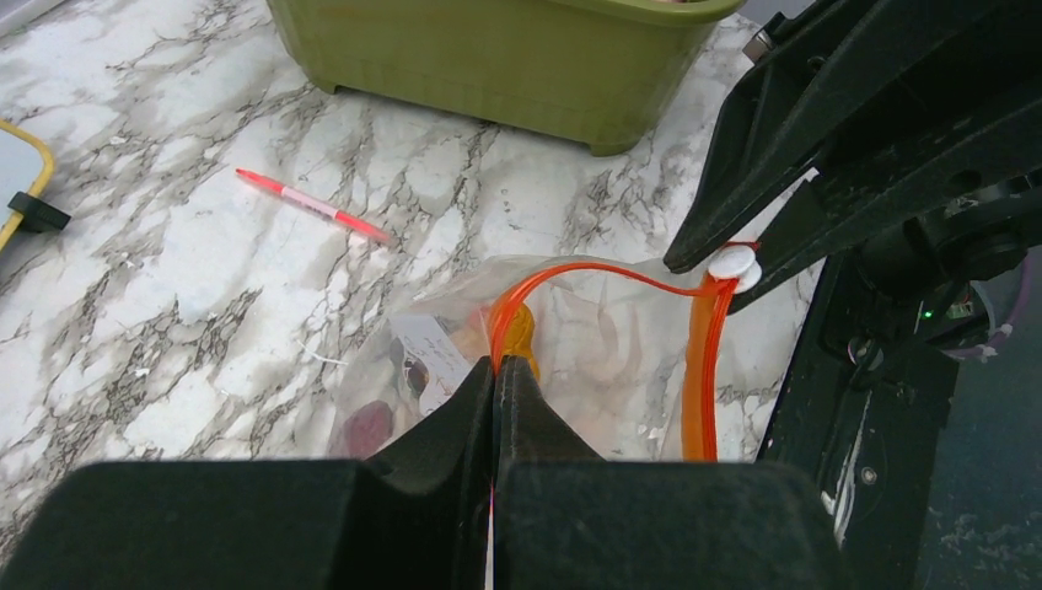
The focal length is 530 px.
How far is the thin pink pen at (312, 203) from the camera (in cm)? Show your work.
Real size ≈ 14.2 cm
Opposite edges: (236, 168), (394, 242)
Size in pixels = √((394 − 236)² + (242 − 168)²) = 174 px
Depth = focal length × real size / size in pixels = 530 × 14.2 / 174 = 43.3 cm
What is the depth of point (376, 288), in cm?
40.4
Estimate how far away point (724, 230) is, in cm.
17.6
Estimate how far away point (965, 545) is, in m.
0.38
